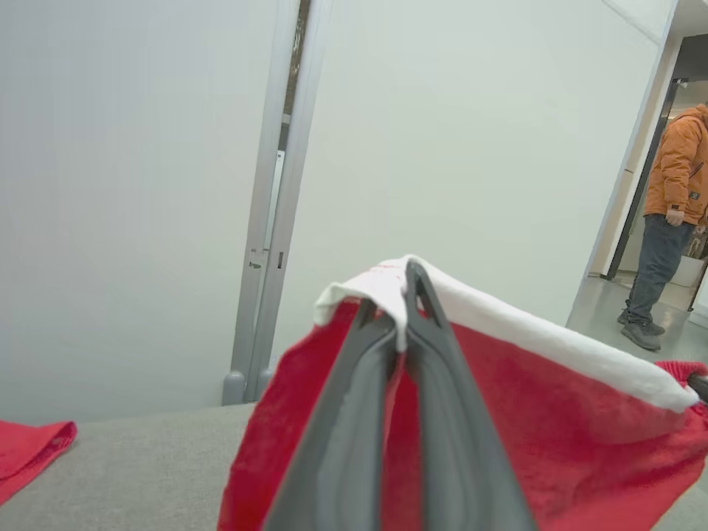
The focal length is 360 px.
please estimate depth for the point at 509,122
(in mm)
822 millimetres.
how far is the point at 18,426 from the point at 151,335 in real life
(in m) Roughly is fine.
0.30 metres.
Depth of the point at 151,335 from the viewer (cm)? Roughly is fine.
68 centimetres.
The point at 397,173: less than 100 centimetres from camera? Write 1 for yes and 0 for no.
1
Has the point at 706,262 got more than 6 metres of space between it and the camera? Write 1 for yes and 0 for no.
0
